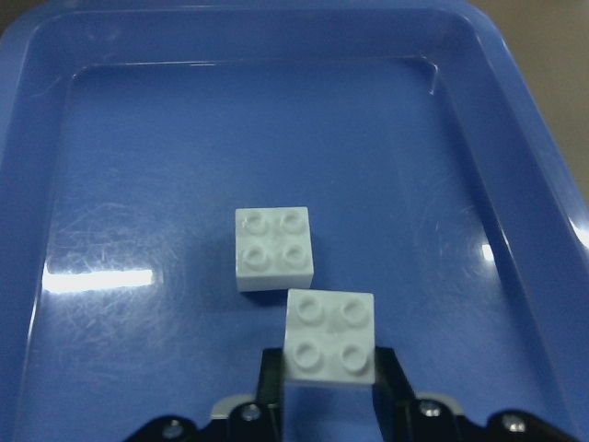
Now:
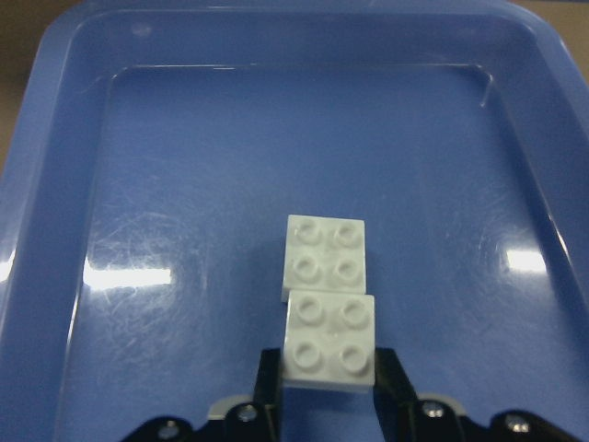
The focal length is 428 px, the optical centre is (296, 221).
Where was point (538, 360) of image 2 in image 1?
[473, 327]
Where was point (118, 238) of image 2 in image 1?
[78, 228]
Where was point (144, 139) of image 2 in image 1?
[103, 134]
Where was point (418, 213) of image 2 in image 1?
[364, 196]
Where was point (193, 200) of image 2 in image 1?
[150, 190]
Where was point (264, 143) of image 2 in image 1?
[219, 135]
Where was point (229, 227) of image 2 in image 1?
[185, 215]
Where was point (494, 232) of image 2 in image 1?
[435, 212]
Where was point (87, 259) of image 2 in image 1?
[49, 248]
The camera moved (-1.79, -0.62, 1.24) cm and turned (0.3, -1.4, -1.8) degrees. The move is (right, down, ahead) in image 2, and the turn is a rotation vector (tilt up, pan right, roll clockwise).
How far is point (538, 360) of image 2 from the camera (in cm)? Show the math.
Match in image 1: (473, 327)
Lens distortion: small
Corrected for the turn = (473, 327) rotated by (-0.3, 1.4, 1.8) degrees = (482, 336)
Shift in x = 482 - 538 = -56 px
Pixels from centre = 482 - 296 = 186 px
Depth = (focal length * move right - pixels from centre * move ahead) / shift = (428 * (-1.79) - 186 * 1.24) / (-56) = (-766.12 - 230.64) / (-56) = -996.76 / (-56) = 17.8 cm
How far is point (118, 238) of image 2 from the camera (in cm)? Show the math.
Match in image 1: (78, 228)
Lens distortion: small
Corrected for the turn = (78, 228) rotated by (-0.3, 1.4, 1.8) degrees = (91, 224)
Shift in x = 91 - 118 = -27 px
Pixels from centre = 91 - 296 = -205 px
Depth = (focal length * move right - pixels from centre * move ahead) / shift = (428 * (-1.79) - (-205) * 1.24) / (-27) = (-766.12 - (-254.2)) / (-27) = -511.92 / (-27) = 19.0 cm
